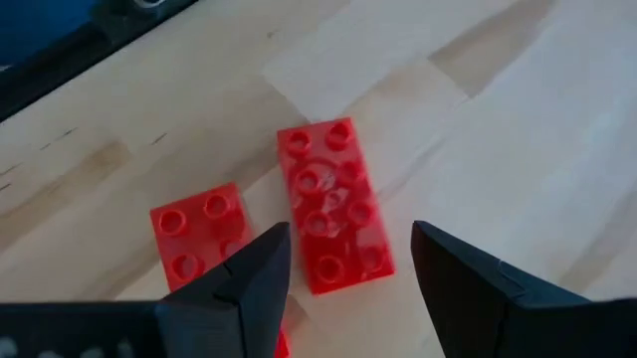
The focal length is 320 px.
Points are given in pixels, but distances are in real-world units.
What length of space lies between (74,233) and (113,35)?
0.093 meters

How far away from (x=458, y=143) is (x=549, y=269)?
0.067 meters

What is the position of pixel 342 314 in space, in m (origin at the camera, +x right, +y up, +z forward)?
(0.007, -0.053, 0.126)

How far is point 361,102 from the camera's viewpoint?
154 mm

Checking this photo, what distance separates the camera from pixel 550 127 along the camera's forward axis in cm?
15.9

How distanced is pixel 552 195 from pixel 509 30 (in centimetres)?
9.4

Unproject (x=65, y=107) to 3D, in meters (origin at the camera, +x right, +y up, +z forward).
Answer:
(-0.115, 0.032, 0.142)

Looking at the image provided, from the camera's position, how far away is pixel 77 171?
134mm

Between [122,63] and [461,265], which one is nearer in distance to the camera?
[461,265]

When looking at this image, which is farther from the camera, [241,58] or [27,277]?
[241,58]

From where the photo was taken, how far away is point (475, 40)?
0.172 metres

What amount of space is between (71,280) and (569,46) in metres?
0.263

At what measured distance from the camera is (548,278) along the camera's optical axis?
0.448 feet

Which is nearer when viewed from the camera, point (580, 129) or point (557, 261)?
point (557, 261)

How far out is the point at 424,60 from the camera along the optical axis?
0.165 m

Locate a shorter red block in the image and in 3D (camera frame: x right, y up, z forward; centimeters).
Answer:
[336, 207], at (0.5, -1.0, 12.0)

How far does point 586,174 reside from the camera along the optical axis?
0.153 m

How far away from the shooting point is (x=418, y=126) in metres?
0.153
